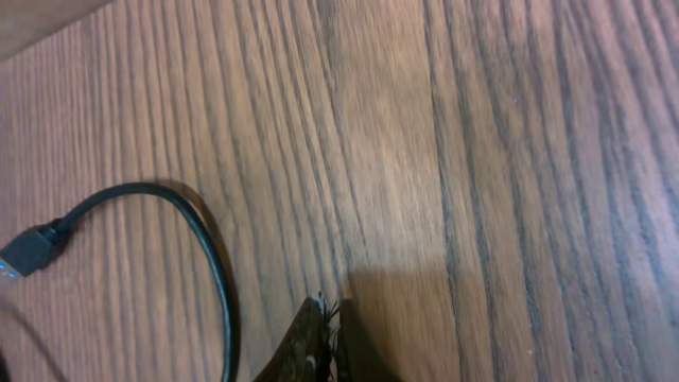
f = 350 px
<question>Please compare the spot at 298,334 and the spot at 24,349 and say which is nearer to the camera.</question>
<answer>The spot at 298,334.</answer>
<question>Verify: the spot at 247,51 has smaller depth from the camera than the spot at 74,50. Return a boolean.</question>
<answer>True</answer>
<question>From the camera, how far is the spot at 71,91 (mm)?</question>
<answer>171 mm.</answer>
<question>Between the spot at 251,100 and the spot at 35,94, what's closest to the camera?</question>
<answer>The spot at 251,100.</answer>
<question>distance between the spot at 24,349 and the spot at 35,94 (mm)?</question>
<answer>128 mm.</answer>
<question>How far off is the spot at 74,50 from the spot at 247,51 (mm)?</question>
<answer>105 mm.</answer>
